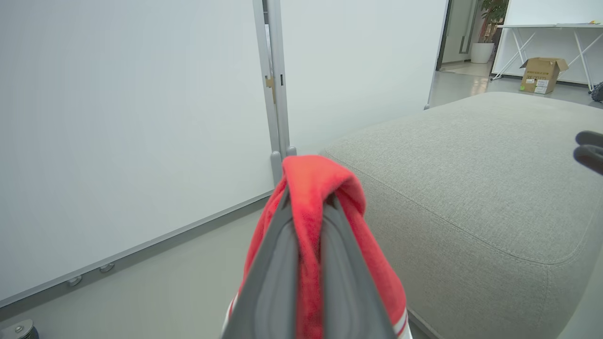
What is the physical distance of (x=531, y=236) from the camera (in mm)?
318

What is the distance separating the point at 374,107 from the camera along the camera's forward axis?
1.07 metres

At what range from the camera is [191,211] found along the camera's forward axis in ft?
2.44

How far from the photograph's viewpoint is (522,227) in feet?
1.08

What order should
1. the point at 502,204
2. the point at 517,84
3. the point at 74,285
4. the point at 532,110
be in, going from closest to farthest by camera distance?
the point at 502,204 → the point at 74,285 → the point at 532,110 → the point at 517,84

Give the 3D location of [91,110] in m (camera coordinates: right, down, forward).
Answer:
(-0.483, -0.119, 0.511)

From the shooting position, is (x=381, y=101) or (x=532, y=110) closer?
(x=532, y=110)

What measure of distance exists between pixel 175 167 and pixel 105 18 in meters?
0.38

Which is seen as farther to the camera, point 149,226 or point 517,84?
point 517,84

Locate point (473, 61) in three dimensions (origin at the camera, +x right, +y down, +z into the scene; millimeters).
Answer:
(3069, -1819, 4051)

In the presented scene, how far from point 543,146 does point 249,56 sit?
2.564ft

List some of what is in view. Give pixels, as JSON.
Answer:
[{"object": "red fabric", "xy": [315, 188]}]

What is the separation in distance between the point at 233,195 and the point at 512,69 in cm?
388.2

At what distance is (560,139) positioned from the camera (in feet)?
1.77

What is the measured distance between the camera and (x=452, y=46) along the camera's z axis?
12.402 ft

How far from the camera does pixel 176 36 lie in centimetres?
55.6

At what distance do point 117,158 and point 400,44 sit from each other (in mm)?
1132

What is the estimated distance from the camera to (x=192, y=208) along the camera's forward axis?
2.441 ft
